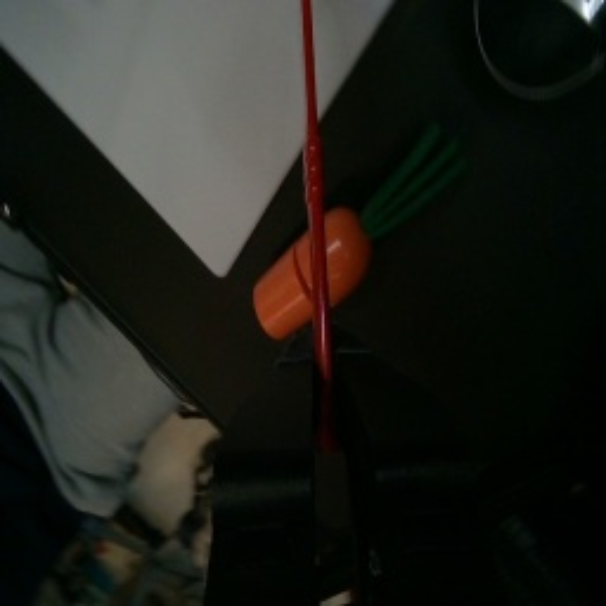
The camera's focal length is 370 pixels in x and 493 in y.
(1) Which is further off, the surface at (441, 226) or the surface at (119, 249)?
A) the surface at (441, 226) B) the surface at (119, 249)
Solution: B) the surface at (119, 249)
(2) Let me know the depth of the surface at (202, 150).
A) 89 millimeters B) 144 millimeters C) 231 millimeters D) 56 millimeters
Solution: C) 231 millimeters
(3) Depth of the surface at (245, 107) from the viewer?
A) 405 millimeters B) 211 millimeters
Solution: B) 211 millimeters
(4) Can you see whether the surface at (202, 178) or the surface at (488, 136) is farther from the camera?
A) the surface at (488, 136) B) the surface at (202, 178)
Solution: B) the surface at (202, 178)
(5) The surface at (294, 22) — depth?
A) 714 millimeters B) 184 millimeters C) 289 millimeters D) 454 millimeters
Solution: B) 184 millimeters
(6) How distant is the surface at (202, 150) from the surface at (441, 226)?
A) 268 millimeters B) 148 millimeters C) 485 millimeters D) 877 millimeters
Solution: B) 148 millimeters
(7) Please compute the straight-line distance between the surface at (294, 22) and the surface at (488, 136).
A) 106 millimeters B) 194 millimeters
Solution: A) 106 millimeters
